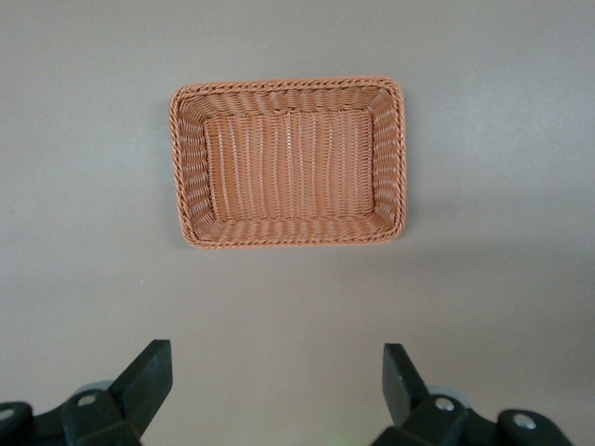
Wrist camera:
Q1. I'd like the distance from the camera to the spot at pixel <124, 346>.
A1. About 65.3cm.

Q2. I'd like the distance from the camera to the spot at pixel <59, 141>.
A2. About 59.7cm.

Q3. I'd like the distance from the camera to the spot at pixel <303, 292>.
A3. About 63.4cm.

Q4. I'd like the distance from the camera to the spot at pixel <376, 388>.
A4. About 66.1cm.

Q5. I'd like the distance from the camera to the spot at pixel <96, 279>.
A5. About 63.4cm.

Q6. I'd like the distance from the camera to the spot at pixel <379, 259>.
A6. About 62.3cm.

